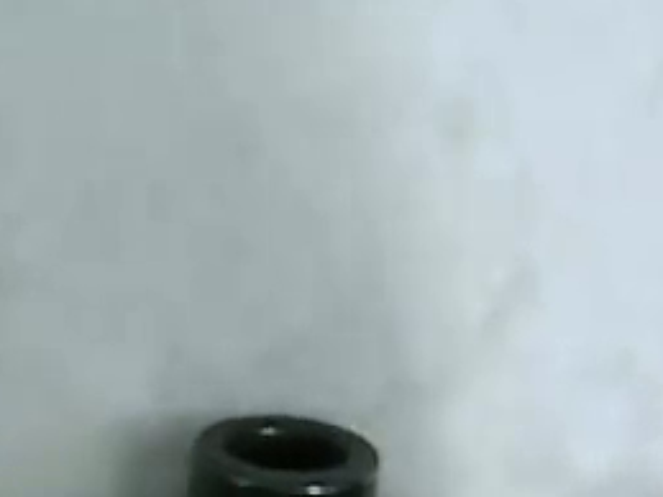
The spot at pixel [277, 400] sits 12.3 cm from the camera.
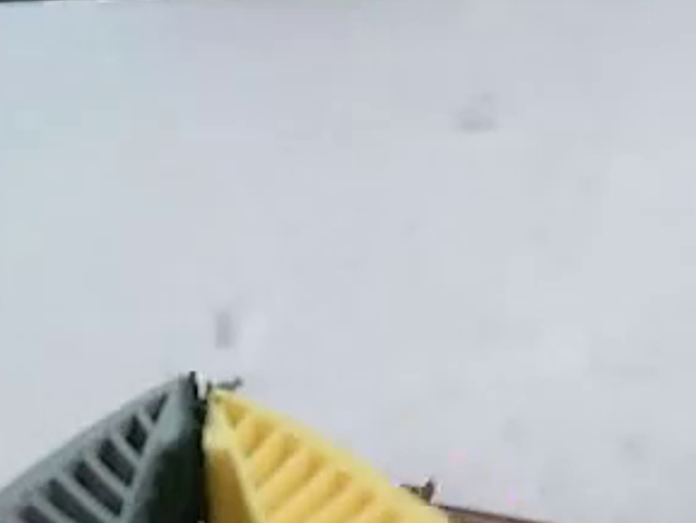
The spot at pixel [528, 249] sits 34.6 cm from the camera.
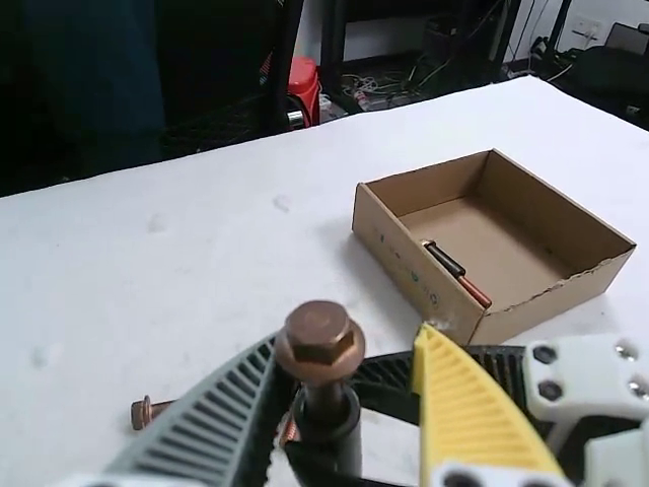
The spot at pixel [596, 128] sits 70.3 cm from the camera.
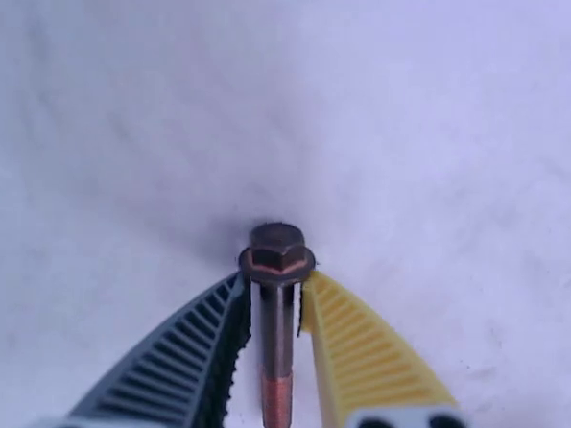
The bolt at [274, 335] sits 12.2 cm from the camera.
